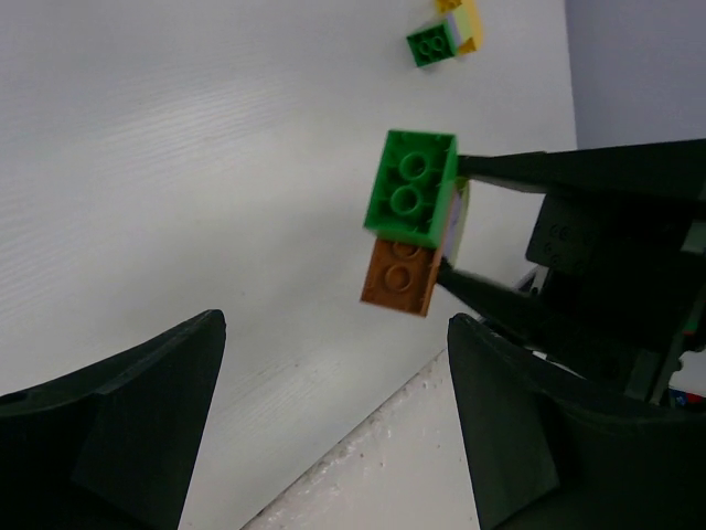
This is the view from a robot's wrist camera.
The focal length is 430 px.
object width the green brick at (413, 190) (centimeters): 3
the green brick at (413, 190) real-world length (centimeters): 5
